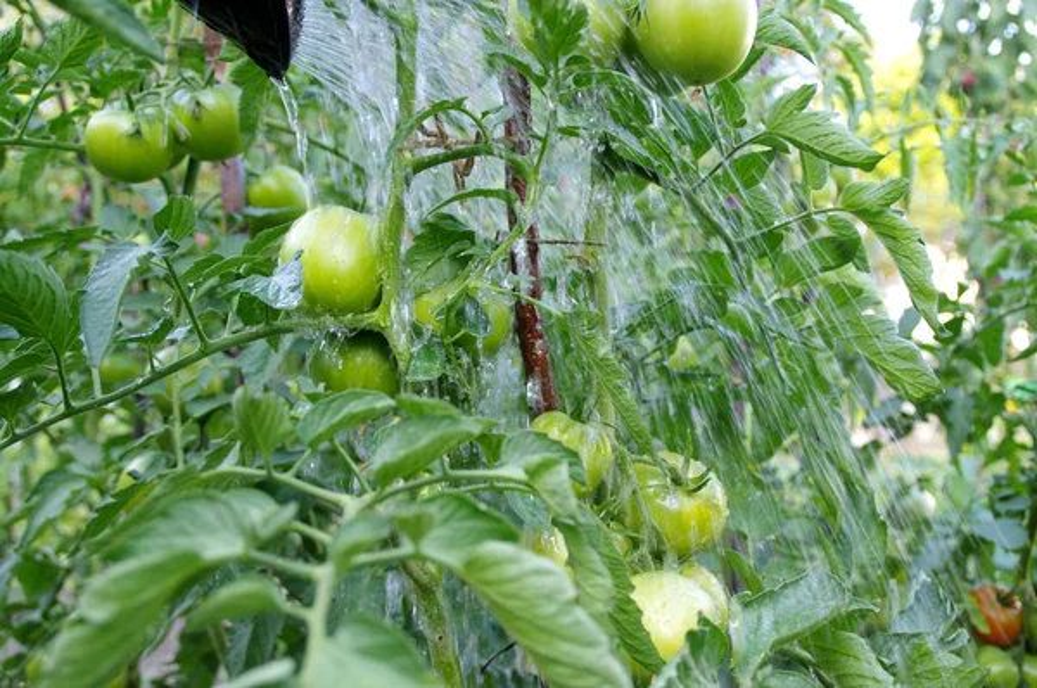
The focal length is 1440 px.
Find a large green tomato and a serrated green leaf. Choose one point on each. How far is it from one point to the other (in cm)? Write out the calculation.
Large green tomato: pixel (336, 260), depth: about 88.0 cm
Serrated green leaf: pixel (884, 350), depth: about 96.6 cm
Offset across the image: about 36.0 cm
Depth offset = 96.6 - 88.0 = 8.6 cm
Total distance = sqrt(offset across the image^2 + depth offset^2) = sqrt(36.0^2 + 8.6^2) = 37.0 cm
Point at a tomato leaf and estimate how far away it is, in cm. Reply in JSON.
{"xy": [106, 298], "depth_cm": 82.3}
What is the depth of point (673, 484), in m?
0.938
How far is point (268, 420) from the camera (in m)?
0.701
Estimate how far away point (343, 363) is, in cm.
90.4
